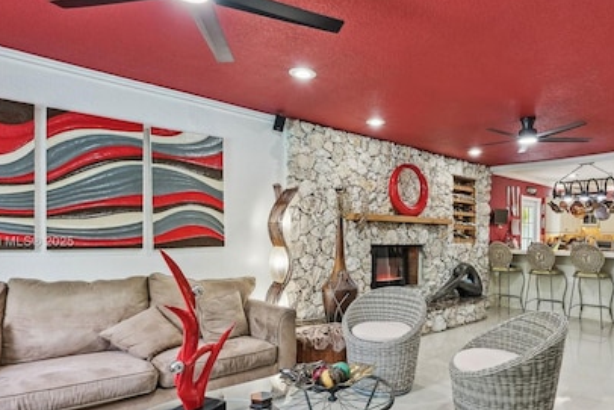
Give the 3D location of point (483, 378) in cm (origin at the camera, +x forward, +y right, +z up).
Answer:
(222, 99, -98)

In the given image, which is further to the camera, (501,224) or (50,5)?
(501,224)

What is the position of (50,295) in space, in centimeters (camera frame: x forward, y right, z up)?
(304, -166, -62)

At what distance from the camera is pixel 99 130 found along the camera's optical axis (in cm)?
359

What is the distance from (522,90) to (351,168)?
216 centimetres

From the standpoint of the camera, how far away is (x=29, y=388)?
2.34 m

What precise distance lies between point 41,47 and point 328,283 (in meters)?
3.03

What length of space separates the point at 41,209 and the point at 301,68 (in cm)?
211

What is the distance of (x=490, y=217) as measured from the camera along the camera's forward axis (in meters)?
7.24

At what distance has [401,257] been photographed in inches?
230

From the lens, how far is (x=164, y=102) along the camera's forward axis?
13.0ft

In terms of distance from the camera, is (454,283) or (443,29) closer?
(443,29)

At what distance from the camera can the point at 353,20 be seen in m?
2.53

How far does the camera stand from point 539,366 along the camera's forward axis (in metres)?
2.11

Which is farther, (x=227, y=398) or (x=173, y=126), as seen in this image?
(x=173, y=126)

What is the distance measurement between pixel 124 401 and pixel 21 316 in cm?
90

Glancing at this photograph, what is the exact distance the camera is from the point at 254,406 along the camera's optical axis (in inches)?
81.6

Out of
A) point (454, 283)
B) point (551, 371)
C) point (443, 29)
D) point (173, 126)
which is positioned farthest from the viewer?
point (454, 283)

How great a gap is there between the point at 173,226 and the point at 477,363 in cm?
270

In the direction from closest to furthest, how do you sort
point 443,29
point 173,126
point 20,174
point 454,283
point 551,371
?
point 551,371 < point 443,29 < point 20,174 < point 173,126 < point 454,283

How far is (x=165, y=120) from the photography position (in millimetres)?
3942

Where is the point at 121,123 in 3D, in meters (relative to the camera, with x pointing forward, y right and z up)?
(3.70, -1.43, 0.62)

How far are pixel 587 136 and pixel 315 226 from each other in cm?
342
